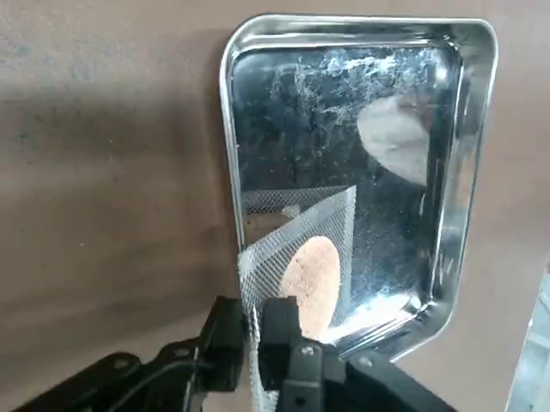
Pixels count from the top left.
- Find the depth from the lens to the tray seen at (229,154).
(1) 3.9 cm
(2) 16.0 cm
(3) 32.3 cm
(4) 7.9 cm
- (2) 16.0 cm
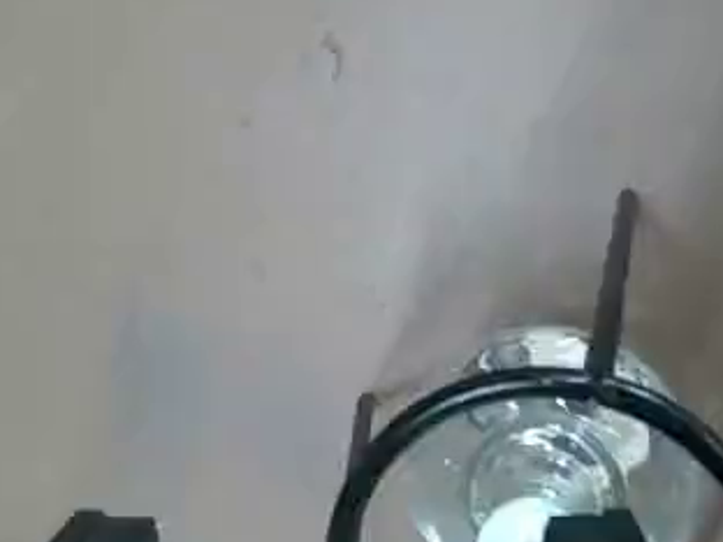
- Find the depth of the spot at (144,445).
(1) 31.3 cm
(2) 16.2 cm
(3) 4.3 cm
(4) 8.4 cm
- (1) 31.3 cm
